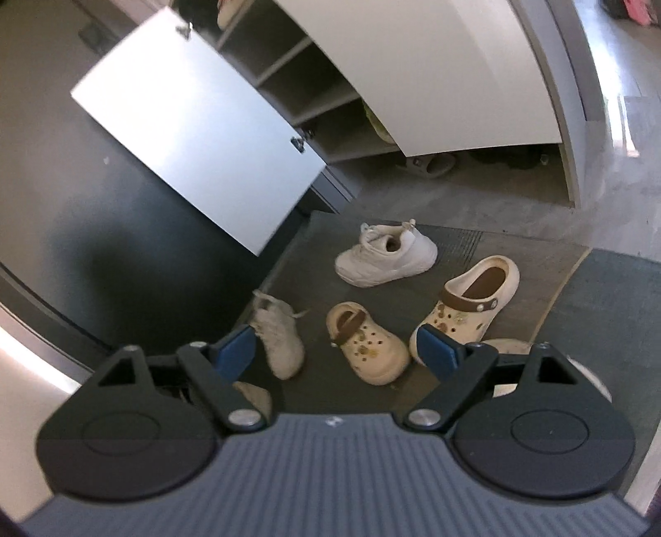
> Along the viewing direction, how far away is the open cabinet at (313, 83)? Answer in millimeters.
About 928 millimeters.
> Need depth of the point at (145, 250) from the camera. Answer in millimeters.
About 913 millimeters.
> Tell me the distance between the open cabinet at (313, 83) and the point at (145, 222). Answer in millimeters.
About 742 millimeters.
> Hey, which is nearer the camera, the point at (80, 163) or the point at (215, 288)?
The point at (80, 163).
